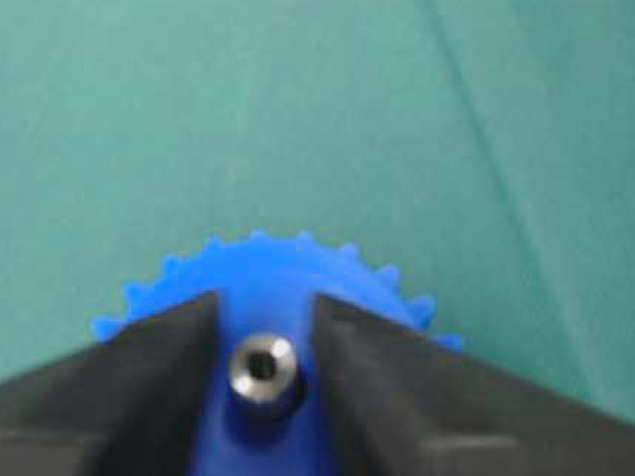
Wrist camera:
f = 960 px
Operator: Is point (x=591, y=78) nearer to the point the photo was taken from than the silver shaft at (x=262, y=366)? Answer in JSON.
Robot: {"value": false}
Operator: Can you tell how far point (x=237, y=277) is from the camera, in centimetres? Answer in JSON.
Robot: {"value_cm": 17.5}
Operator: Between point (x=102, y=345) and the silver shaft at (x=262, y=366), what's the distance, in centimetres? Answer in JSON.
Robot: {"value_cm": 3.9}
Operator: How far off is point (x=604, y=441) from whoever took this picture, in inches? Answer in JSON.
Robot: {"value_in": 3.8}
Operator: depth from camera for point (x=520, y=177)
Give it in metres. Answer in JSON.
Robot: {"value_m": 0.240}
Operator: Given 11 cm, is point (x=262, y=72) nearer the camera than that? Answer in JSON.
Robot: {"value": false}
